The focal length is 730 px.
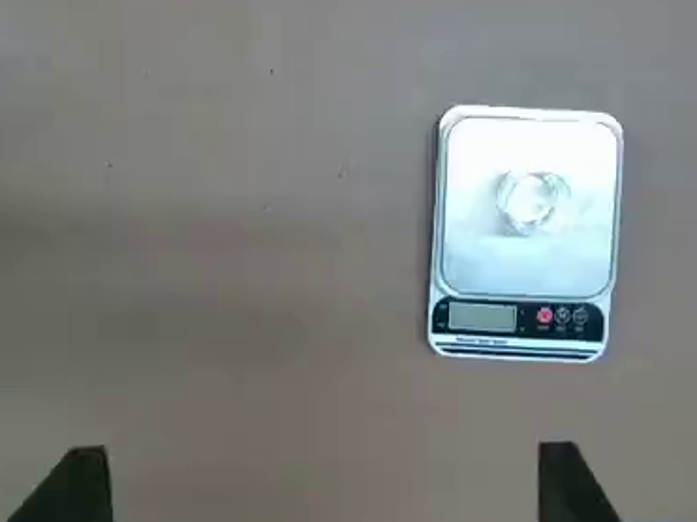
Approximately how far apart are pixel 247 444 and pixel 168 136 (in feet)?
0.877

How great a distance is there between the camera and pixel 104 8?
1.902 feet

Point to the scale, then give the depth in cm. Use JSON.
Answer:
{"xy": [526, 276], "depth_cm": 57.3}

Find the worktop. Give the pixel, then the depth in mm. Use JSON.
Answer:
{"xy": [239, 359], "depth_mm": 624}

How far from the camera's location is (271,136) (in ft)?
1.945

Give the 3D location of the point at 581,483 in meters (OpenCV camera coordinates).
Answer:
(0.039, 0.037, 0.124)

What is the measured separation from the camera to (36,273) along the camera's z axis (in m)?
0.618

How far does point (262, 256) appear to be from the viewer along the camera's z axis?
0.609 meters

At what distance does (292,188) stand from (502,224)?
17.3 cm

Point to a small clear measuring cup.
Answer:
(532, 199)

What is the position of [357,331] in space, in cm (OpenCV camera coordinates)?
(0.8, 5.8, 61.6)

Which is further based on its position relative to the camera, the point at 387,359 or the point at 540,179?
the point at 387,359

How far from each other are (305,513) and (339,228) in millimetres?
247

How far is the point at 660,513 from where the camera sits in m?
0.632

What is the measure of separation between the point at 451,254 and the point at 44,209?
1.109 ft

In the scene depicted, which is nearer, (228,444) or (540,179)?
(540,179)

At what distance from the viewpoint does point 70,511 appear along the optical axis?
4.95 inches

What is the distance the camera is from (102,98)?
1.943 feet

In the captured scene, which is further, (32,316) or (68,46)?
(32,316)

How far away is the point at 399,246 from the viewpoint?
1.983 feet
